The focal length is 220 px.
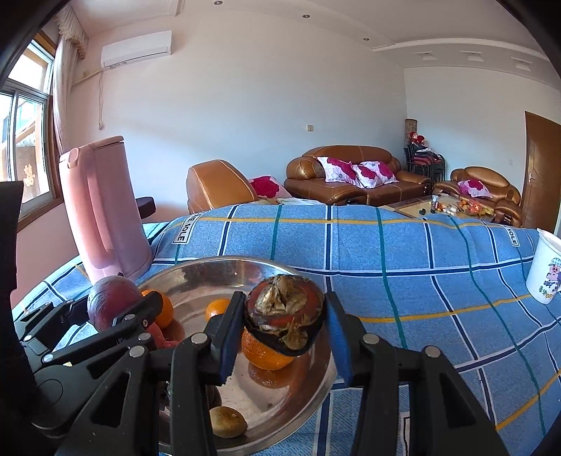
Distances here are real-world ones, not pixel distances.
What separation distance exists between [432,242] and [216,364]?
0.32 m

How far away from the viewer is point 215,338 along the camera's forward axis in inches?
3.05

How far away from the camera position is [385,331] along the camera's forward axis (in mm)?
189

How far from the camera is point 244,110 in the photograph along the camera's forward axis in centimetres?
212.3

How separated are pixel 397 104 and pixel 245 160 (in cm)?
330.0

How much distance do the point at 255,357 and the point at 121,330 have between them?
0.10 meters

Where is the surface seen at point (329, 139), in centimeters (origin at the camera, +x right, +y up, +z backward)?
(65.4, 144.0, -275.8)

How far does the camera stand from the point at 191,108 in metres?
1.84

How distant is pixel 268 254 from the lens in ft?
1.01

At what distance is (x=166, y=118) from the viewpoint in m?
1.76

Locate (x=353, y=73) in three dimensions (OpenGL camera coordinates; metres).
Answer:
(1.130, 2.684, -2.522)

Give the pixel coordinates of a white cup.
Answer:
[547,270]

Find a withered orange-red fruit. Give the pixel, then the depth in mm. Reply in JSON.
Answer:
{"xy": [284, 317], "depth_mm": 97}

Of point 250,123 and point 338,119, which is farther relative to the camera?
point 338,119

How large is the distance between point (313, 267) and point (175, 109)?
237.2 centimetres

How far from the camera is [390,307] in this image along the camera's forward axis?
219 millimetres

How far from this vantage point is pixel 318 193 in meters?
2.11

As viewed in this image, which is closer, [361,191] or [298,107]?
[361,191]

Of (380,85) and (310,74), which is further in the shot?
(380,85)
